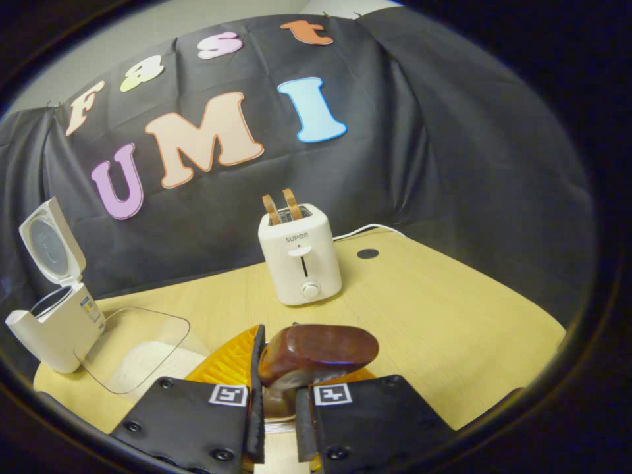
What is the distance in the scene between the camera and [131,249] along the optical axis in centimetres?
56.0

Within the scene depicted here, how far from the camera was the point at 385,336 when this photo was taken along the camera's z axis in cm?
25.9

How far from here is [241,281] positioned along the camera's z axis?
0.510 metres

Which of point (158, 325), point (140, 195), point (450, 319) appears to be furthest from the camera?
point (140, 195)

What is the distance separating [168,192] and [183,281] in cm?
37.2

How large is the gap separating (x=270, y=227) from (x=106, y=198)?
72.5 centimetres

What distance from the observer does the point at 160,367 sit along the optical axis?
0.205m

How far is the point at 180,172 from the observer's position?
0.556 meters

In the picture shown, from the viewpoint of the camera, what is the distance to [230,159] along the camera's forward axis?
1.923 ft

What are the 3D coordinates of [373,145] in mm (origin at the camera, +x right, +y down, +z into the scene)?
(202, -341, 621)

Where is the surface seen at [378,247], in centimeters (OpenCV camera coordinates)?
(16.8, 3.0, 54.7)

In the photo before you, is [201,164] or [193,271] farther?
[193,271]

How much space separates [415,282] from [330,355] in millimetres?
363

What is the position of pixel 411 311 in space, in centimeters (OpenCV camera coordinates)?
(15.9, 13.2, 29.4)

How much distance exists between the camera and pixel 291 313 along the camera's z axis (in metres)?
0.352

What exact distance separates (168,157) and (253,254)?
0.492 m

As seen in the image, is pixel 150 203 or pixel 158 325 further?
pixel 150 203

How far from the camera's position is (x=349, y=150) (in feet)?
2.040

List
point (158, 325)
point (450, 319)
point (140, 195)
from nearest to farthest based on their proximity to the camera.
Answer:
point (450, 319) < point (158, 325) < point (140, 195)

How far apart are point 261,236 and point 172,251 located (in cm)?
49.4

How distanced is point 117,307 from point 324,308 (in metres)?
0.662

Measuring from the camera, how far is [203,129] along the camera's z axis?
0.537 metres
